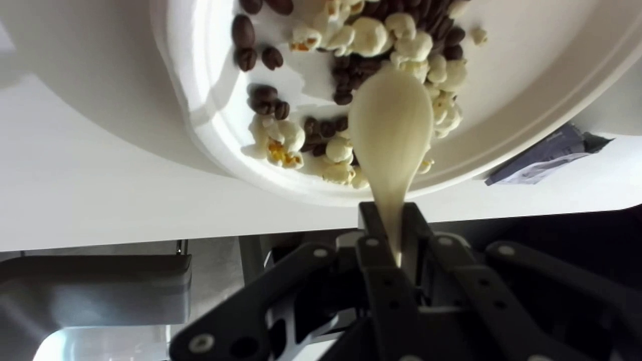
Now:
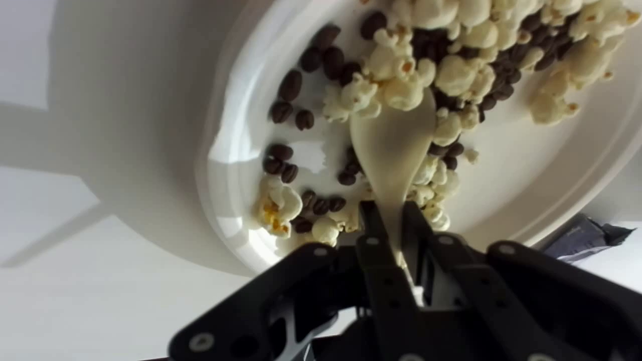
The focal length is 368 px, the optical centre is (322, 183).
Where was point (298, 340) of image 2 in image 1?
on the gripper
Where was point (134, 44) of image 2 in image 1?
out of view
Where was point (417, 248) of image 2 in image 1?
on the gripper
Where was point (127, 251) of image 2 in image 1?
[50, 112]
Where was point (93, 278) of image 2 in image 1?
[10, 145]
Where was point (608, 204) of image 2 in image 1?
[593, 111]
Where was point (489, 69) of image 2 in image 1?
out of view
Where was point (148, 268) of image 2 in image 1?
[81, 139]
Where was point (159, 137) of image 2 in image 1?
out of view
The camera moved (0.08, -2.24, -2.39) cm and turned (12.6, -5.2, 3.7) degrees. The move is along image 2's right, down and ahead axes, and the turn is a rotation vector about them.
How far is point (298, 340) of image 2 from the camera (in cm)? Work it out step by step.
In image 1: it moves with the camera, so can't triangulate
Estimated depth ≈ 11.0 cm
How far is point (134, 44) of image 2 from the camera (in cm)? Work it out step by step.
In image 1: out of view, so can't triangulate
Estimated depth ≈ 12.3 cm
